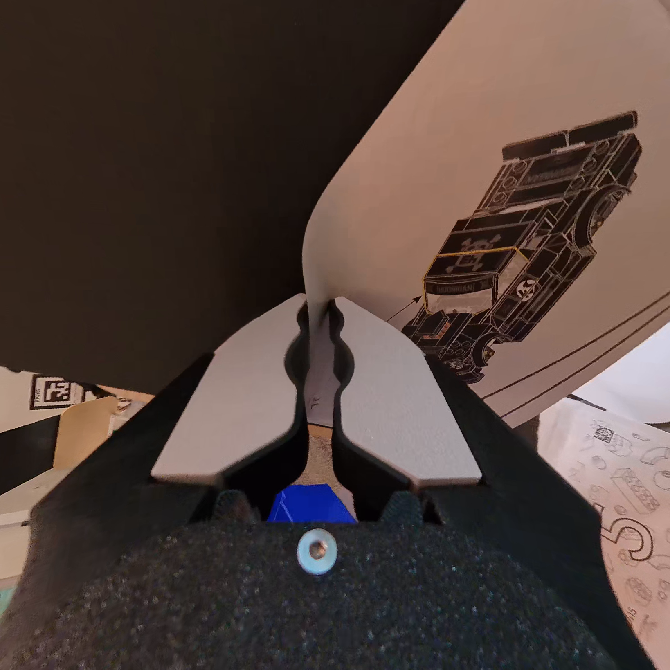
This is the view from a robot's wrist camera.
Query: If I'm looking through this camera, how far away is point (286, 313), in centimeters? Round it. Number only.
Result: 11
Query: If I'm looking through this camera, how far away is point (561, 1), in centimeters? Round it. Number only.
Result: 11
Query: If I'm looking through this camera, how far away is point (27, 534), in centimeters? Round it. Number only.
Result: 379
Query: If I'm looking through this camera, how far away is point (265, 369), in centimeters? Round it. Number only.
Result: 9
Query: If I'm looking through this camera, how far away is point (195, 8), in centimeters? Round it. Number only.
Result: 9
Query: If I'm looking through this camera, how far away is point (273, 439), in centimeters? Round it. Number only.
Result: 7
